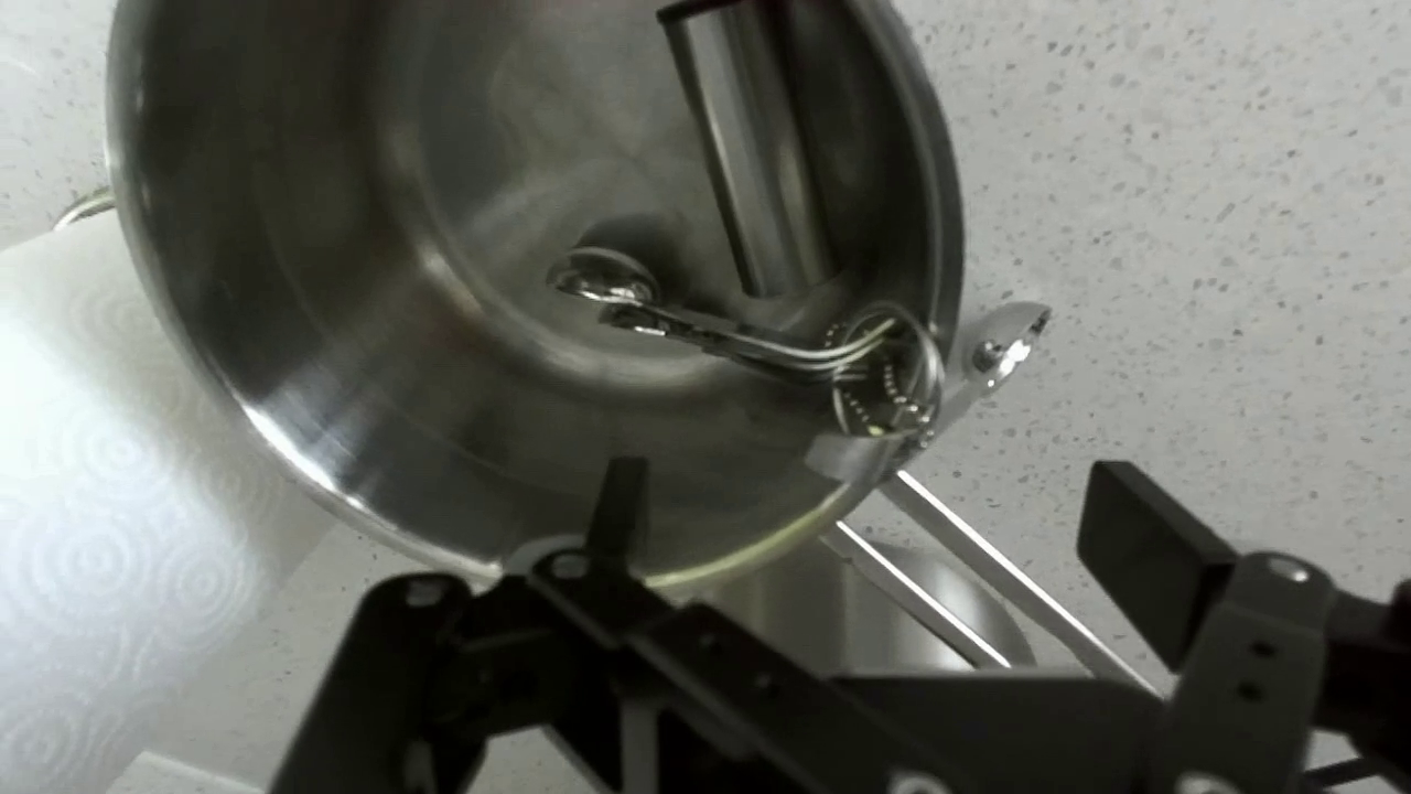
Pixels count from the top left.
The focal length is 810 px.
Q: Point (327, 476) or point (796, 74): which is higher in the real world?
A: point (327, 476)
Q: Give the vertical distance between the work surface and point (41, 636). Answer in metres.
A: 0.149
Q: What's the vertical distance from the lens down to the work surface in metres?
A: 0.250
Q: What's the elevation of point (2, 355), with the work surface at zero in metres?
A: 0.107
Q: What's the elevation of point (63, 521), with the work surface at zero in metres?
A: 0.128
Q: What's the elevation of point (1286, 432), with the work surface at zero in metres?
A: 0.000
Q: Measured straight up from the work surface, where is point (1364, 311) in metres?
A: 0.000
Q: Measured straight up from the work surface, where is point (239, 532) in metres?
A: 0.099
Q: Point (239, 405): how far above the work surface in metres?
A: 0.098
